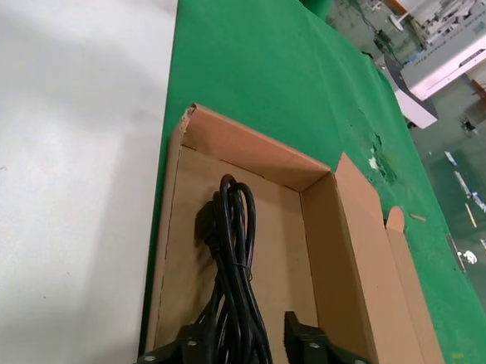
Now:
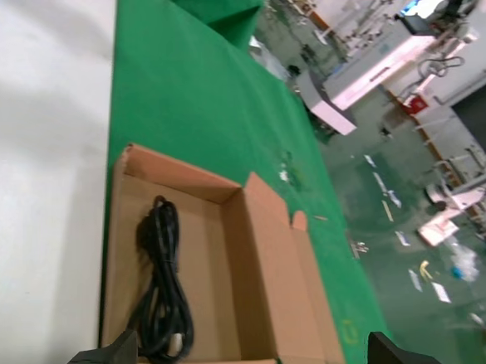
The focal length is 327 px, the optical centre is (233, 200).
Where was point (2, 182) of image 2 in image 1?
[27, 144]
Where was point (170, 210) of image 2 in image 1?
[242, 194]
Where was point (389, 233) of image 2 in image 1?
[470, 240]
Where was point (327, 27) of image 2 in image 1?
[404, 12]
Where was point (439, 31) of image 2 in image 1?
out of view
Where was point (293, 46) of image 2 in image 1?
[366, 33]
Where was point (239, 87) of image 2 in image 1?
[319, 58]
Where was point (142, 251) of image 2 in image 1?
[202, 247]
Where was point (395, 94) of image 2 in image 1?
[482, 84]
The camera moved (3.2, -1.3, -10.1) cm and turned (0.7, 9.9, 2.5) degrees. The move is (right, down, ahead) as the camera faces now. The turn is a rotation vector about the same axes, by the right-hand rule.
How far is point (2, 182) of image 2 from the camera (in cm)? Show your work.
Match in image 1: (27, 144)
Lens distortion: small
With the camera's turn undone = (27, 144) rotated by (-0.7, -9.9, -2.5) degrees = (-65, 152)
Parallax in x = -65 - 2 = -67 px
Pixels from centre = -65 - 233 = -298 px
Depth = (focal length * move right - pixels from centre * move ahead) / parallax = (327 * 3.2 - (-298) * (-10.1)) / (-67) = (1046.4 - 3009.8) / (-67) = -1963.4 / (-67) = 29.3 cm
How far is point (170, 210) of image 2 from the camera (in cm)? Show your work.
Match in image 1: (242, 194)
Lens distortion: small
With the camera's turn undone = (242, 194) rotated by (-0.7, -9.9, -2.5) degrees = (185, 199)
Parallax in x = 185 - 170 = 15 px
Pixels from centre = 185 - 233 = -48 px
Depth = (focal length * move right - pixels from centre * move ahead) / parallax = (327 * 3.2 - (-48) * (-10.1)) / 15 = (1046.4 - 484.8) / 15 = 561.6 / 15 = 37.4 cm
